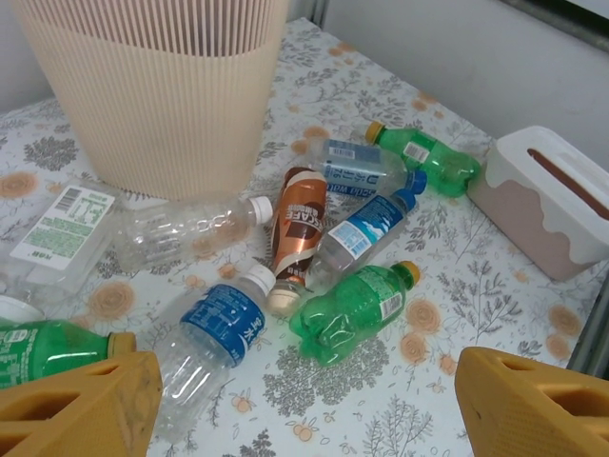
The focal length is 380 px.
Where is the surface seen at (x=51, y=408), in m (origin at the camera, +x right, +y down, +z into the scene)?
(-0.049, 0.035, 0.072)

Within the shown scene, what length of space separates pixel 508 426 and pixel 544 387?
0.010 metres

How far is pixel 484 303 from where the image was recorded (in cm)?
43.8

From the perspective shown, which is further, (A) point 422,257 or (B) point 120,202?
(A) point 422,257

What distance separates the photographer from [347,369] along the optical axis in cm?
36.5

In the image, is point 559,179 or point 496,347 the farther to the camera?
point 559,179

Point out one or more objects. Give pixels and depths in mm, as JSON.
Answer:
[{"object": "white tissue box", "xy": [552, 200], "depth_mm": 434}]

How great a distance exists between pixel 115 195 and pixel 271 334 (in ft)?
0.716

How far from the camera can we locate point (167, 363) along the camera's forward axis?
0.288 meters

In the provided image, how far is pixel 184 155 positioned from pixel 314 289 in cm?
19.5

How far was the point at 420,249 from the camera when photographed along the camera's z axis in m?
0.468

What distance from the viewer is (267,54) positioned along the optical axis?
1.069ft

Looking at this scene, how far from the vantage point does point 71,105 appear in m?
0.347

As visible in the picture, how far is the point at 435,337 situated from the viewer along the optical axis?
401 mm

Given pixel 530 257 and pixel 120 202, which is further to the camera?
pixel 530 257

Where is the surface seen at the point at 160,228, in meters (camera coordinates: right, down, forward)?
(-0.138, 0.000, 0.368)

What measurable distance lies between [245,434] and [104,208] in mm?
255

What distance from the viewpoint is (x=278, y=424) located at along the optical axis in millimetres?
327
